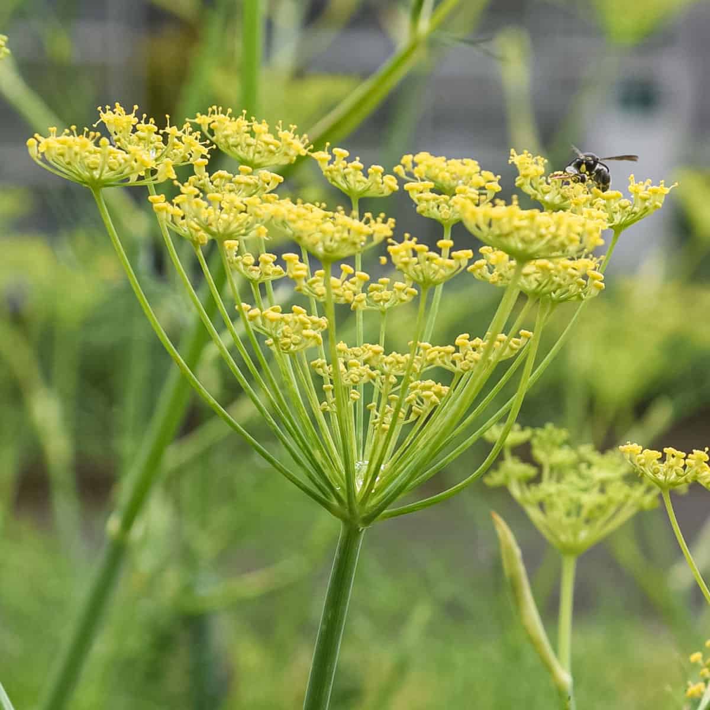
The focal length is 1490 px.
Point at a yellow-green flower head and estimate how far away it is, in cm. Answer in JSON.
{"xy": [572, 490], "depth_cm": 23.4}
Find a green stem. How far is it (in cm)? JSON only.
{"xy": [565, 611], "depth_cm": 22.1}
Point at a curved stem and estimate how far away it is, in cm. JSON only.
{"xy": [189, 371], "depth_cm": 18.7}
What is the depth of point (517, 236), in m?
0.180
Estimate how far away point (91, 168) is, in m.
0.193
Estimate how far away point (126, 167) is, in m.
0.194
